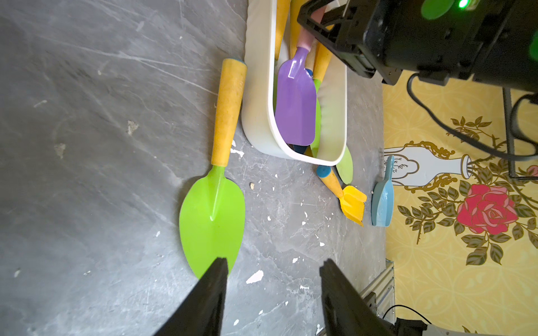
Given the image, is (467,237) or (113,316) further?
(467,237)

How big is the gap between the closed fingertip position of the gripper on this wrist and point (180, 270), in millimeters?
123

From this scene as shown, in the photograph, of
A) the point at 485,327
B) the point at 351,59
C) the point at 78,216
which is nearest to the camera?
the point at 78,216

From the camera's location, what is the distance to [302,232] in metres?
0.304

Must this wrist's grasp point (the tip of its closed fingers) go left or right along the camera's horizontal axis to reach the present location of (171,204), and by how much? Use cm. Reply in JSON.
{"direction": "left", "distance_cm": 9.0}

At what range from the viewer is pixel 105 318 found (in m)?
0.137

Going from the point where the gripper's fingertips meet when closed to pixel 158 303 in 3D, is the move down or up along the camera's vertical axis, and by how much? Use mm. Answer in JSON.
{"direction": "down", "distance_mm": 62}

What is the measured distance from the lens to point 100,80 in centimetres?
14.0

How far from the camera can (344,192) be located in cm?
39.5

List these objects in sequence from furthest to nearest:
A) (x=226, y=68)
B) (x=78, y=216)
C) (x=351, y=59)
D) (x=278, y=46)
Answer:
(x=278, y=46), (x=226, y=68), (x=351, y=59), (x=78, y=216)

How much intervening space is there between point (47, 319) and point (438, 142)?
0.843 m

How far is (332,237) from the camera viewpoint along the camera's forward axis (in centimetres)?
37.1

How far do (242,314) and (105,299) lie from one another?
0.462 feet

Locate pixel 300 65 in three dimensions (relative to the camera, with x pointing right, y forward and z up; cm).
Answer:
(4.0, 23.8, 11.6)

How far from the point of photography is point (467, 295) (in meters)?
0.526

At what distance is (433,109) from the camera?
608mm

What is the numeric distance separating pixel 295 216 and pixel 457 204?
1.887ft

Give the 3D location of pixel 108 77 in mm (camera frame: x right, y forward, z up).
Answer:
(-124, 144, 62)

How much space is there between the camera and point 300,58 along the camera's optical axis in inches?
9.18

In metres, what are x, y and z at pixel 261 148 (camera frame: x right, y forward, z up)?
(-0.010, 0.222, 0.017)

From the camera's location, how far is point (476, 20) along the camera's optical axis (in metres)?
0.107

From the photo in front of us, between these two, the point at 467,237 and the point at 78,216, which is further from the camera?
the point at 467,237

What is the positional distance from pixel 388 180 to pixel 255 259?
1.657ft

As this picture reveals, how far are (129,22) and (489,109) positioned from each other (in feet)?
2.702

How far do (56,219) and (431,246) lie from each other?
82.4 centimetres

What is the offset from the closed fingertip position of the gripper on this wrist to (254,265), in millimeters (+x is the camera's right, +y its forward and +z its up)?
(-18, 139, -70)

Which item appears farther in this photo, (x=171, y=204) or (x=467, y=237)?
(x=467, y=237)
